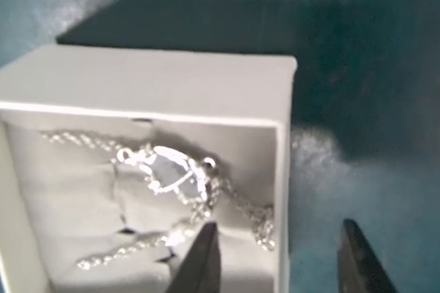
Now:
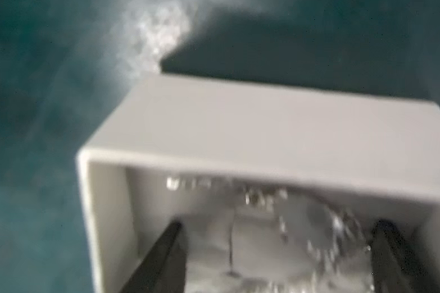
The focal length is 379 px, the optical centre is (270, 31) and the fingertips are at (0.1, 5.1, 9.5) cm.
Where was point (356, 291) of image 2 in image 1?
[241, 237]
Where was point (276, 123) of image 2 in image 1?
[138, 77]
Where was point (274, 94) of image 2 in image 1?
[142, 55]
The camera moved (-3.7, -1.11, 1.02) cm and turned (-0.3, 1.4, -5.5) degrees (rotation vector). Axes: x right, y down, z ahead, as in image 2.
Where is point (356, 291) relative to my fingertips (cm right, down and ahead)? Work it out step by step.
Same point in image 1: (241, 237)
Lens distortion: small
Without the rotation = (241, 237) rotated by (0.3, -1.4, 5.5) degrees = (212, 231)
Disparity in x = 212 − 356 = -144 px
Pixels from centre = 212 − 270 = -58 px
Depth = (focal length × move right − pixels from centre × move ahead) ÷ disparity = (379 × (-3.7) − (-58) × 1.02) ÷ (-144) = (-1402.3 − (-59.16)) ÷ (-144) = -1343.14 ÷ (-144) = 9.3 cm
Right of the camera ≈ 2.1 cm
Down from the camera ≈ 6.0 cm
Offset = (right, down, depth) − fingertips = (2.1, 6.0, 9.3) − (0.1, 5.1, 9.5) = (2.0, 0.9, -0.2) cm
Between the fingers? maybe
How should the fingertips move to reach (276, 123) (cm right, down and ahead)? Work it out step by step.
Same point in image 1: (138, 77)
Lens distortion: small
Without the rotation = (138, 77) rotated by (0.3, -1.4, 5.5) degrees = (124, 62)
Disparity in x = 124 − 276 = -152 px
Pixels from centre = 124 − 270 = -146 px
Depth = (focal length × move right − pixels from centre × move ahead) ÷ disparity = (379 × (-3.7) − (-146) × 1.02) ÷ (-152) = (-1402.3 − (-148.92)) ÷ (-152) = -1253.38 ÷ (-152) = 8.2 cm
Right of the camera = (x − centre x) × depth ÷ focal length = (276 − 270) × 8.2 ÷ 379 = 0.1 cm
Down from the camera = (y − centre y) × depth ÷ focal length = (123 − 31) × 8.2 ÷ 379 = 2.0 cm
Offset = (right, down, depth) − fingertips = (0.1, 2.0, 8.2) − (0.1, 5.1, 9.5) = (0.0, -3.1, -1.3) cm
Between the fingers? no
